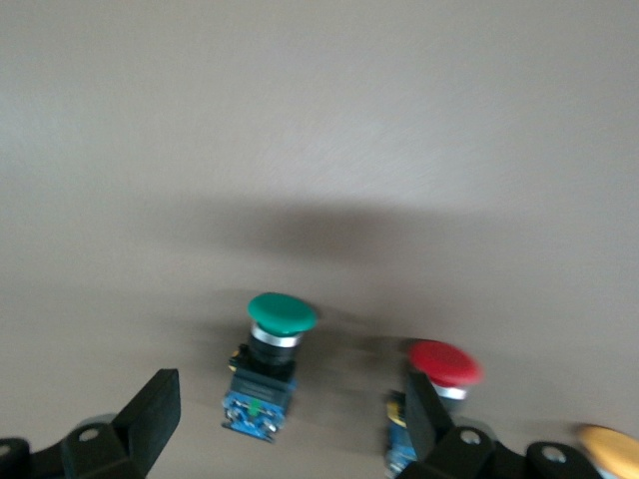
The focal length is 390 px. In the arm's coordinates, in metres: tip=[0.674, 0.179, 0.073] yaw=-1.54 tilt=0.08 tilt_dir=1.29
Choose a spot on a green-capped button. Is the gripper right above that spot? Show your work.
Green-capped button: at (281, 314)
Spot straight below the gripper: (312, 327)
Gap right in the picture ≈ -0.015 m
Gap up in the picture ≈ 0.015 m
Picture right, in the arm's axes = (cos(yaw), sin(yaw)) = (cos(-1.54), sin(-1.54)) = (0.031, -1.000)
Picture up, in the arm's axes = (-sin(yaw), cos(yaw)) = (1.000, 0.031)
Move = gap right * picture right + gap up * picture up = -0.015 * (0.031, -1.000) + 0.015 * (1.000, 0.031) = (0.015, 0.015) m
Goal = tip + move = (0.674, 0.179) + (0.015, 0.015) = (0.689, 0.194) m
Length of the move = sqrt(0.015^2 + 0.015^2) = 0.021 m
Lined up (within 0.02 m)? 0.021 >= 0.02, so no
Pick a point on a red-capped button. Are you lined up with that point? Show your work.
Red-capped button: at (446, 364)
Spot straight below the gripper: (312, 327)
Gap right in the picture ≈ 0.076 m
Gap up in the picture ≈ -0.012 m
Picture right, in the arm's axes = (cos(yaw), sin(yaw)) = (cos(-1.54), sin(-1.54)) = (0.031, -1.000)
Picture up, in the arm's axes = (-sin(yaw), cos(yaw)) = (1.000, 0.031)
Move = gap right * picture right + gap up * picture up = 0.076 * (0.031, -1.000) + (-0.012) * (1.000, 0.031) = (-0.010, -0.076) m
Goal = tip + move = (0.674, 0.179) + (-0.010, -0.076) = (0.664, 0.103) m
Length of the move = sqrt((-0.010)^2 + (-0.076)^2) = 0.077 m
Lined up (within 0.02 m)? 0.077 >= 0.02, so no
